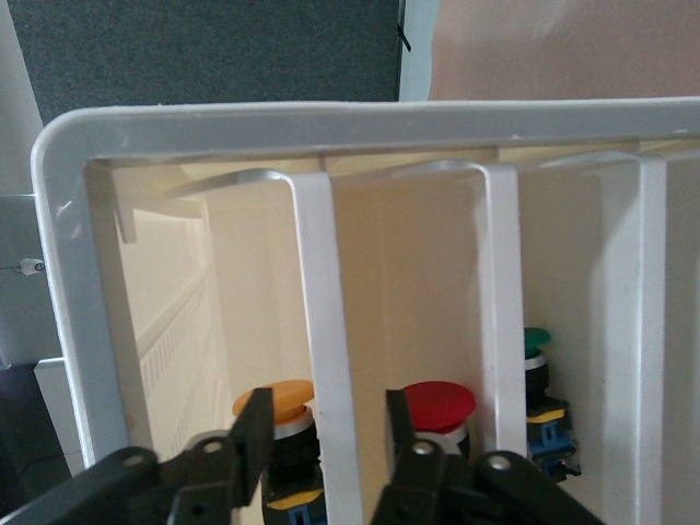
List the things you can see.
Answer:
Divided plastic bin, orange-, red- and green-capped parts, black gripper fingers
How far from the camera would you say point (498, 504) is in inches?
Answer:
4.0 in
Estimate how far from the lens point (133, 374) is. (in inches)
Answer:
5.0 in
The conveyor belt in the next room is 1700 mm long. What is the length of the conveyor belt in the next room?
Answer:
1700 mm
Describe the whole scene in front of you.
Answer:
A pale plastic bin with several upright dividers fills most of the view. Push-button-like parts with orange, red and green caps sit in separate compartments, and two black gripper fingers reach in from the bottom edge. Beyond the bin there is a dark grey surface and a pinkish one.
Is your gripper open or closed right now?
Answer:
My gripper is open, with a gap between its two black fingers.
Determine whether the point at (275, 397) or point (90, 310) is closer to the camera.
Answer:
point (90, 310)
